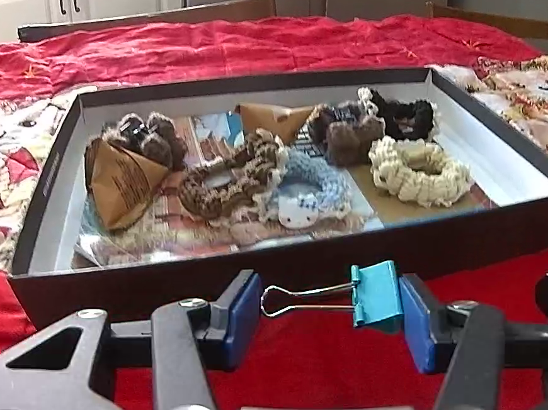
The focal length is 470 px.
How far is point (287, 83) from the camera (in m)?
0.396
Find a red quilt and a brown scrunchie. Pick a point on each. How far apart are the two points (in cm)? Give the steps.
Red quilt: at (317, 342), depth ~ 20.9 cm
Brown scrunchie: at (257, 155), depth ~ 27.7 cm
Gap across the image ~ 9.7 cm
Depth gap = 27.7 - 20.9 = 6.8 cm
Total distance = sqrt(gap across the image**2 + depth gap**2) = sqrt(9.7**2 + 6.8**2) = 11.8 cm
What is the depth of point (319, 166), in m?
0.304
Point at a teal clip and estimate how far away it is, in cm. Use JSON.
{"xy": [376, 305], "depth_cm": 14.4}
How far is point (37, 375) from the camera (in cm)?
6.4
